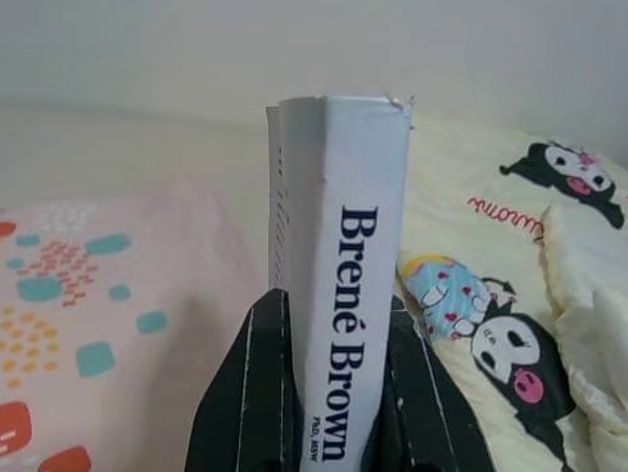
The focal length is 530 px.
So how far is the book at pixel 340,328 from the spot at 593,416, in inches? Roughly 23.6in in a straight line.
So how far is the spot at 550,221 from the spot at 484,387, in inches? Roughly 13.8in in a straight line.
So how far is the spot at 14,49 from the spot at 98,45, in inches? Roughly 5.2in in a straight line.
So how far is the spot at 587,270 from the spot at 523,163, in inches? Roughly 10.5in in a straight line.
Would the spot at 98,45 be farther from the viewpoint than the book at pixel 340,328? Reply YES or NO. YES
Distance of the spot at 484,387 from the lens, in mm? Roughly 585mm.
